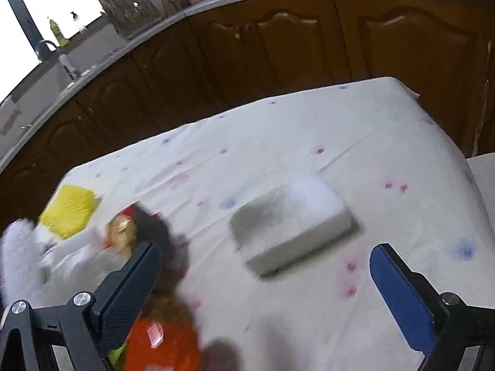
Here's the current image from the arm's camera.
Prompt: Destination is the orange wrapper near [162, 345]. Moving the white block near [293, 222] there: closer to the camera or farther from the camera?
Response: Closer

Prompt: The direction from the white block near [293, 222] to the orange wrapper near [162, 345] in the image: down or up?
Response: Down

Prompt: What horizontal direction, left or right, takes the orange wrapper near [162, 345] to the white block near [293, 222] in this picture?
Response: Right

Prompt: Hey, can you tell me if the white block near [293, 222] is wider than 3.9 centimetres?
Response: Yes

